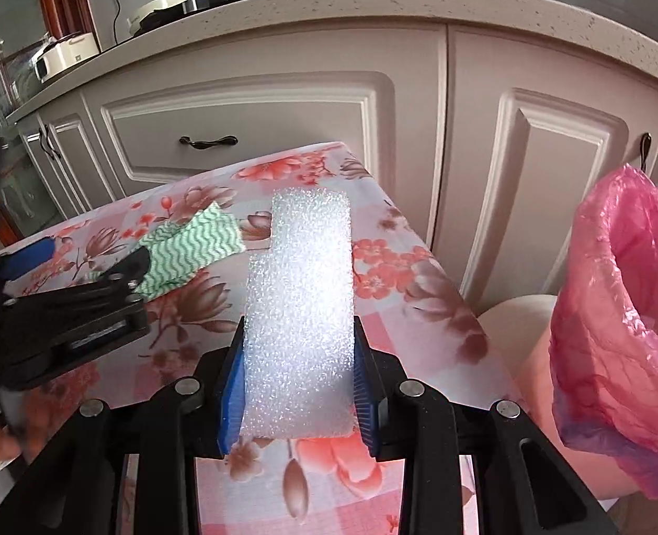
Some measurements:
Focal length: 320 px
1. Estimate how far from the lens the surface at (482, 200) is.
Measured from the camera, the surface at (482, 200) is 374 mm away.
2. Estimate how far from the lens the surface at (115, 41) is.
Measured from the camera, the surface at (115, 41) is 911 mm away.
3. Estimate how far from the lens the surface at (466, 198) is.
Measured from the camera, the surface at (466, 198) is 382 mm away.
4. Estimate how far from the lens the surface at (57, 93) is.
Measured from the camera, the surface at (57, 93) is 476 mm away.
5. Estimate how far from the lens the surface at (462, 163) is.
Measured from the camera, the surface at (462, 163) is 350 mm away.
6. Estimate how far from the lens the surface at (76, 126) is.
Measured from the camera, the surface at (76, 126) is 578 mm away.
